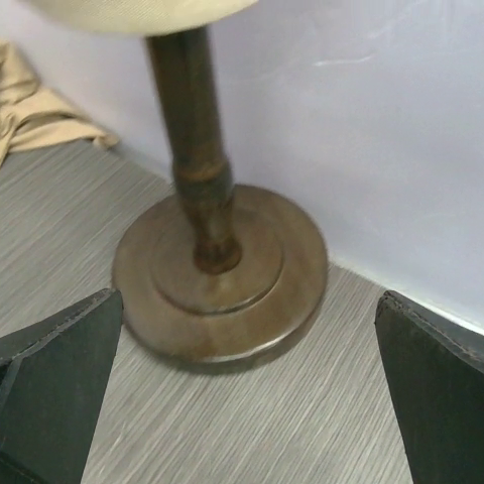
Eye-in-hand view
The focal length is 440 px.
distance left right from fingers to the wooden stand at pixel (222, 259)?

17 mm left

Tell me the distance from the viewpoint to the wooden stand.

286 mm

